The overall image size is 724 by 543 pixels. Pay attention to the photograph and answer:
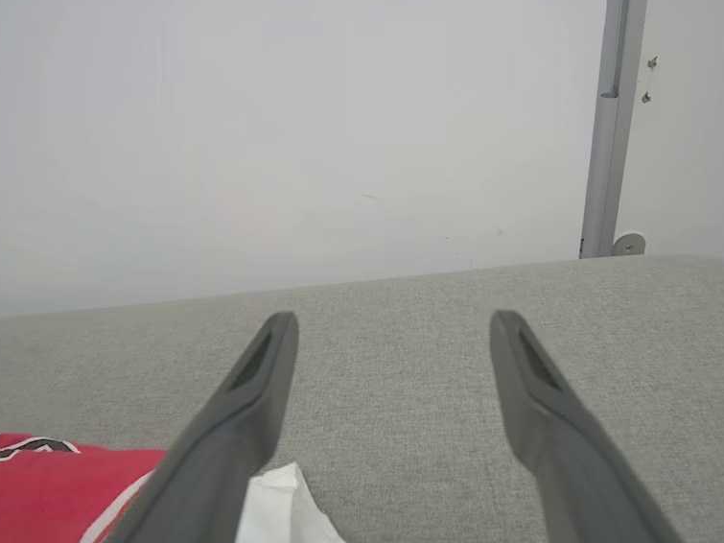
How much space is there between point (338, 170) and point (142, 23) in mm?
247

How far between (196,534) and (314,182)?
0.511 m

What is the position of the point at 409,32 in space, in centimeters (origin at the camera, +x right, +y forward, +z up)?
(5.0, 47.7, 24.8)

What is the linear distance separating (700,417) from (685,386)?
2.5 centimetres

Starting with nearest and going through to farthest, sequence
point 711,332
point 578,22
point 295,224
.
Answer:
point 711,332, point 578,22, point 295,224

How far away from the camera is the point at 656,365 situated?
307mm

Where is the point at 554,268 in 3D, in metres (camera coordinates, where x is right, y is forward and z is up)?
(0.175, 0.426, 0.003)

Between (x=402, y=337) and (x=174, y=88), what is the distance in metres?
0.360

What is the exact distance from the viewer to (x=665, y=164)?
22.95 inches

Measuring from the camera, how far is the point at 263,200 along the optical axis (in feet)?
1.862

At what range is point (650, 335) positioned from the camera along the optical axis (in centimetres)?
33.3

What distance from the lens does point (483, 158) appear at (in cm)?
54.3

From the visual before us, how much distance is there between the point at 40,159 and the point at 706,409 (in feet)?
2.144

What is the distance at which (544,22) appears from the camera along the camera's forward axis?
46.8 centimetres

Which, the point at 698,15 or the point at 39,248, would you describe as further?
the point at 39,248

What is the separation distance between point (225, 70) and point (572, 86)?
37.3cm

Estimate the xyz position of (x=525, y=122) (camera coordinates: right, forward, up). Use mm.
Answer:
(186, 522, 168)

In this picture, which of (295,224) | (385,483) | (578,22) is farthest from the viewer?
(295,224)

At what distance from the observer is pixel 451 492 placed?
9.90 inches

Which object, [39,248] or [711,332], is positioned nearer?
[711,332]

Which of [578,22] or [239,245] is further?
[239,245]

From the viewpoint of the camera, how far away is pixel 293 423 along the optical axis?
30.3 centimetres

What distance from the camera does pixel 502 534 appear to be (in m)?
0.230
